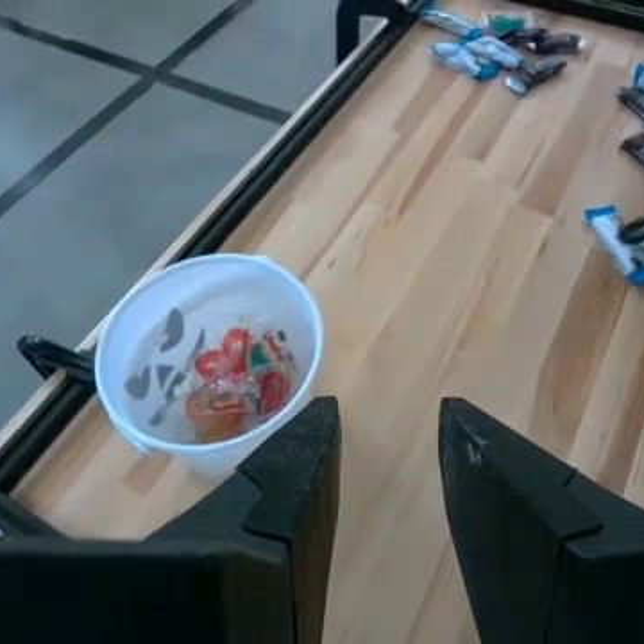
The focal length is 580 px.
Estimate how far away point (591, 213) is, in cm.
57.1
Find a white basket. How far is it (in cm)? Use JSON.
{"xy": [213, 294], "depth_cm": 43.7}
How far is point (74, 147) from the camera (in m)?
2.021
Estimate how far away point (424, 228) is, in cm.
57.7
